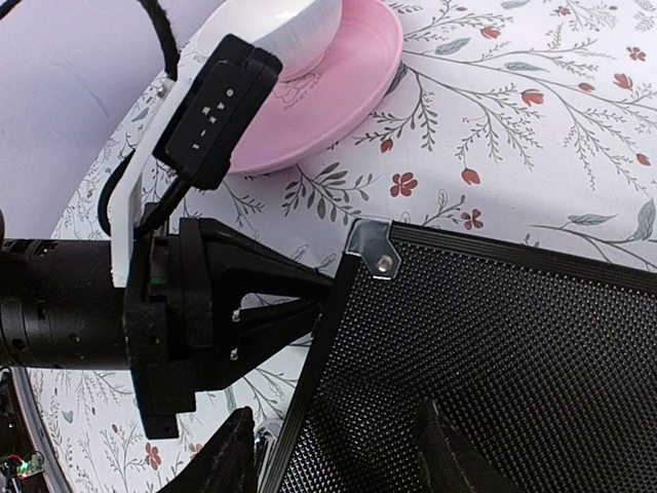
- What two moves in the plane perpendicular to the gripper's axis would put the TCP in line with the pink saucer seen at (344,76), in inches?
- The sideways and vertical offset from the gripper's axis to the pink saucer seen at (344,76) is 0.4 in to the right and 3.8 in up.
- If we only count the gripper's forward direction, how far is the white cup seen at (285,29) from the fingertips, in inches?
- 6.6 in more.
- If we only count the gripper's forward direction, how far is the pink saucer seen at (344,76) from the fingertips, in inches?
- 7.9 in more.
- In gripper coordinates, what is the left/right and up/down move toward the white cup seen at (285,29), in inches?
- Aligning the claw with the white cup seen at (285,29) in the tool frame takes 1.1 in to the left and 5.0 in up.
